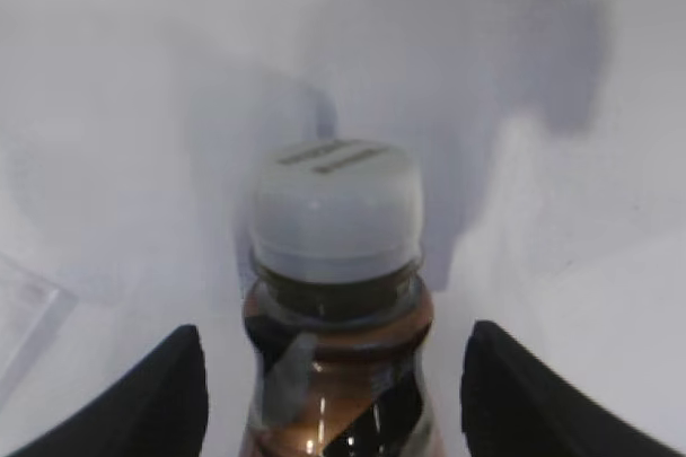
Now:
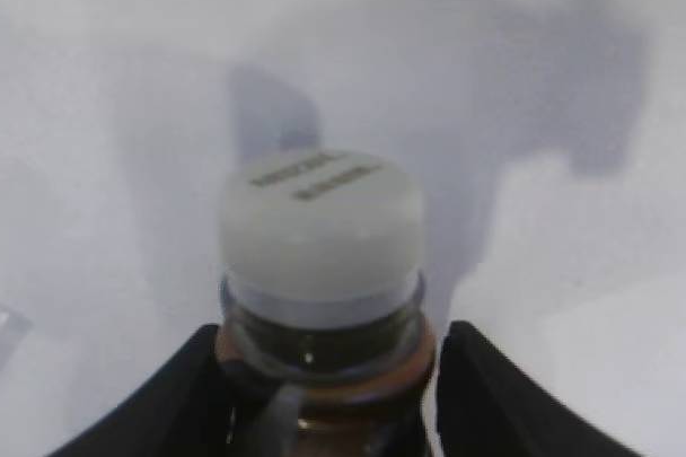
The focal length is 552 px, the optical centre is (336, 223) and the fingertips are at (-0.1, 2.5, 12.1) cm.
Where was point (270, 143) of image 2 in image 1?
[294, 137]
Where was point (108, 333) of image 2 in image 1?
[147, 307]
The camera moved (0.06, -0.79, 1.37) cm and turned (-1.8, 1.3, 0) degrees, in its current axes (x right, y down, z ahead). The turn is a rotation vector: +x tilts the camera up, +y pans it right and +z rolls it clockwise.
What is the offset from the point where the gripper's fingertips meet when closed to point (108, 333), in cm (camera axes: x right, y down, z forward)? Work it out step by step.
Match in image 1: (147, 307)
Lens distortion: small
Without the rotation = (147, 307) rotated by (1.8, -1.3, 0) degrees = (134, 290)
Parallax in y = 290 − 333 = -43 px
Pixels from centre = 290 − 223 = 67 px
Depth = (focal length × move down − pixels from centre × move ahead) ÷ parallax = (552 × (-0.79) − 67 × 1.37) ÷ (-43) = (-436.08 − 91.79) ÷ (-43) = -527.87 ÷ (-43) = 12.3 cm
Right of the camera = (x − centre x) × depth ÷ focal length = (108 − 336) × 12.3 ÷ 552 = -5.1 cm
Down from the camera = (y − centre y) × depth ÷ focal length = (333 − 223) × 12.3 ÷ 552 = 2.5 cm
Offset = (right, down, depth) − fingertips = (-5.1, 2.5, 12.3) − (-0.1, 2.5, 12.1) = (-5.0, 0.0, 0.2) cm
Between the fingers? maybe
